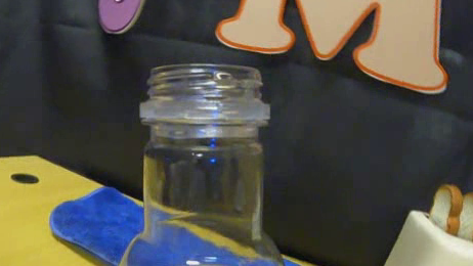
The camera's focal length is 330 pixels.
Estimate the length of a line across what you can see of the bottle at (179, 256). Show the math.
Real size ≈ 5.5 cm
Endpoints: (120, 263), (274, 245)
Apparent size = √((274 - 120)² + (263 - 245)²) = 155 px
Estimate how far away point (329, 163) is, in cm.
48.3
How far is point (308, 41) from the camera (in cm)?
46.3
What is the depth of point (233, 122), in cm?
9.3
